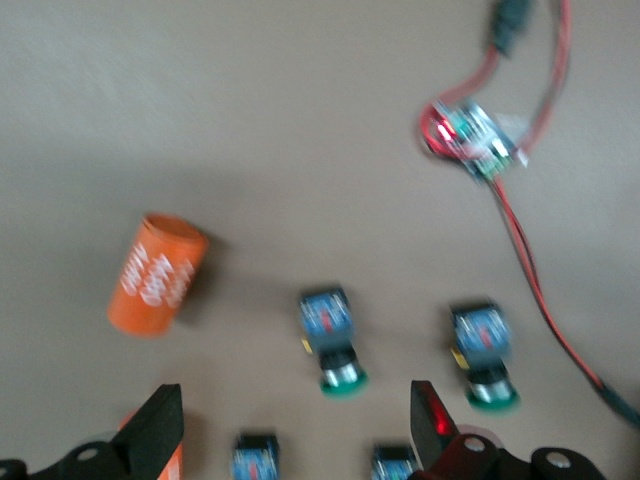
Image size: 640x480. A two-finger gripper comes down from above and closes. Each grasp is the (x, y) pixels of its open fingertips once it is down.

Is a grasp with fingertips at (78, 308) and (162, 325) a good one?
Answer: No

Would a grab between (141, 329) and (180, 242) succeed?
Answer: No

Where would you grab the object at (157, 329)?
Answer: [[125, 257], [205, 289]]

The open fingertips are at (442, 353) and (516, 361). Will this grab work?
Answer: Yes

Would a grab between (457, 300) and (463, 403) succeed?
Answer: Yes

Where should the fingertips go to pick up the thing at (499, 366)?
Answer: [[440, 360], [514, 345]]

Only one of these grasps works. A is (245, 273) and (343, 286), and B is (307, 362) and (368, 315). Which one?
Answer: B

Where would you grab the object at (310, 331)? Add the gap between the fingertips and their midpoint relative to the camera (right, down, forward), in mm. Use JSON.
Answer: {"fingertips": [[299, 344], [368, 330]], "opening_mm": 55, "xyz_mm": [9, 73, 305]}

